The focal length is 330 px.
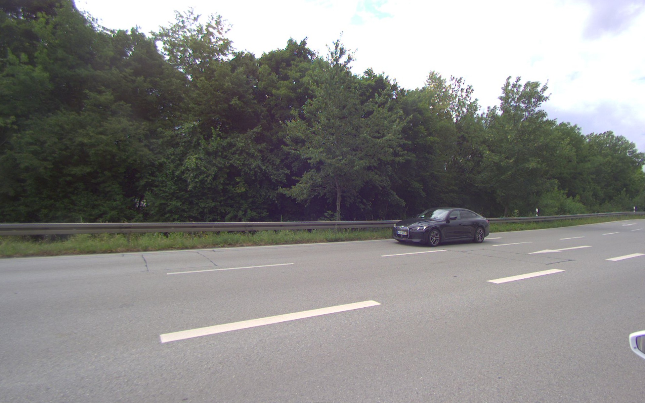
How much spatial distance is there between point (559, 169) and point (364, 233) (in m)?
39.0

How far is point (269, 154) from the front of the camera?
2133cm

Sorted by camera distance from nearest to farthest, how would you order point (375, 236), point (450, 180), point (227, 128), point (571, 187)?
1. point (375, 236)
2. point (227, 128)
3. point (450, 180)
4. point (571, 187)

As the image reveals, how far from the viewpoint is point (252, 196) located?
77.7 ft

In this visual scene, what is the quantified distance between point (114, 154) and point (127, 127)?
65.6 inches

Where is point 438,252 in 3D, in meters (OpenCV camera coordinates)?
(3.50, 1.44, 10.16)

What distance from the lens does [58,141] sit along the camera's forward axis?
1736 cm

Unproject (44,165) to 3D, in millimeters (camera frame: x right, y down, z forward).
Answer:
(-14811, -1972, 17471)

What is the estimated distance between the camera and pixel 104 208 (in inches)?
720

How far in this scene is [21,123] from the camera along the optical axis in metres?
18.4

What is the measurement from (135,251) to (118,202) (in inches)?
451

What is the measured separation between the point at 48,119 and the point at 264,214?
1236 cm

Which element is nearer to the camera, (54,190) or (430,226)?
(430,226)

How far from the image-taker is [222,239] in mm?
11752

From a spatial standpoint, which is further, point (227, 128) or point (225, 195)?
point (227, 128)

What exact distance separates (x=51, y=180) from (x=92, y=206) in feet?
7.65

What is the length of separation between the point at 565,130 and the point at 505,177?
22.8m

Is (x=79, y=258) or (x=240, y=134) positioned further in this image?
(x=240, y=134)

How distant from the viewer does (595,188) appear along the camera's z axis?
140 feet

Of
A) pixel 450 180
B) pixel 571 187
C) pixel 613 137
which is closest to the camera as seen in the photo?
pixel 450 180

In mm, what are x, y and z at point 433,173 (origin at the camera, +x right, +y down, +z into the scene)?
(9718, -2572, 29479)

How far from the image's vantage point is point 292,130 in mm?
16814

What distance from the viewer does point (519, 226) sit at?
21.4m
